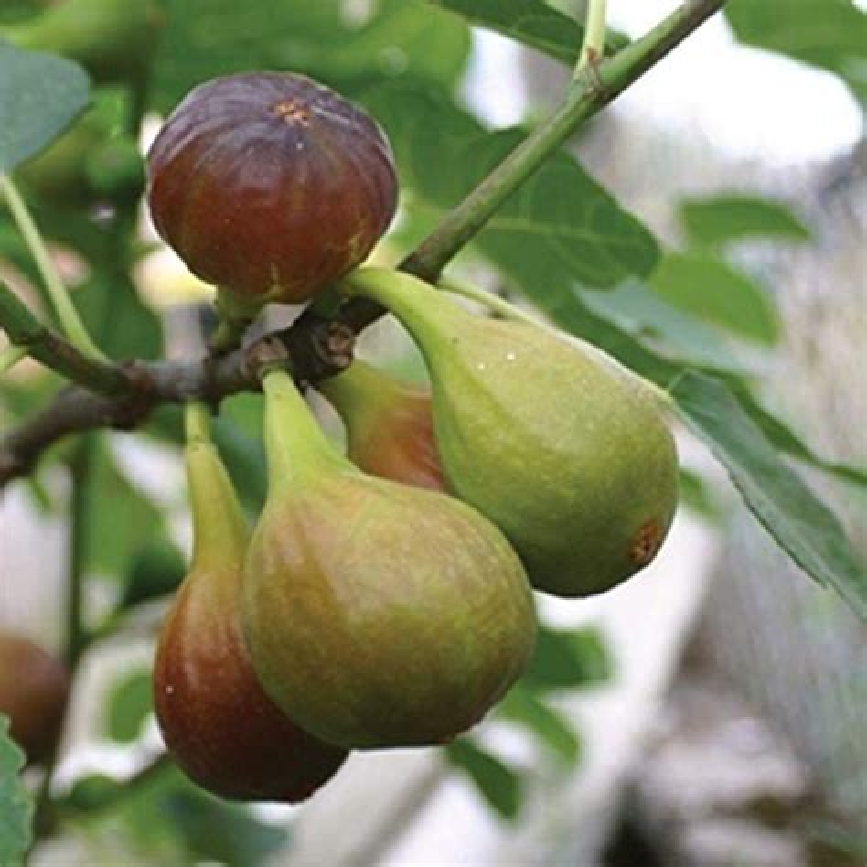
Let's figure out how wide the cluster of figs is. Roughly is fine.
Roughly 85mm.
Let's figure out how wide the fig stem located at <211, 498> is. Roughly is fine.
Roughly 9mm.
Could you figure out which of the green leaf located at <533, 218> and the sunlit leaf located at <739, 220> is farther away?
The sunlit leaf.
